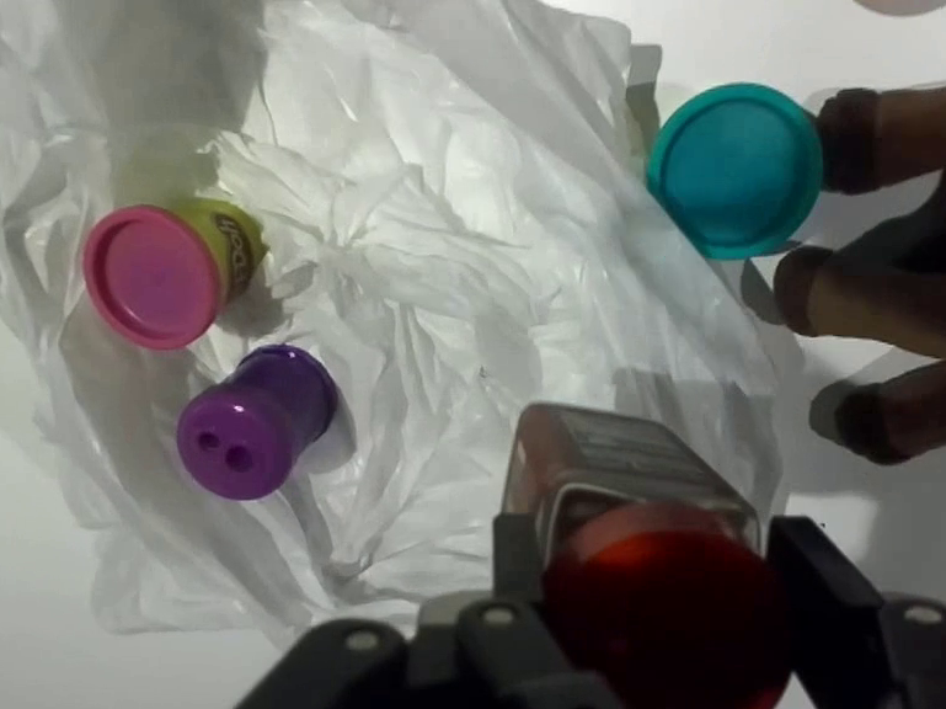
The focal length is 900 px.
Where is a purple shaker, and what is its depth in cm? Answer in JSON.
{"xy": [256, 420], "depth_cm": 32.6}
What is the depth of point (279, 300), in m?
0.360
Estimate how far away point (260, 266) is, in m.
0.354
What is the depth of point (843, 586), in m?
0.138
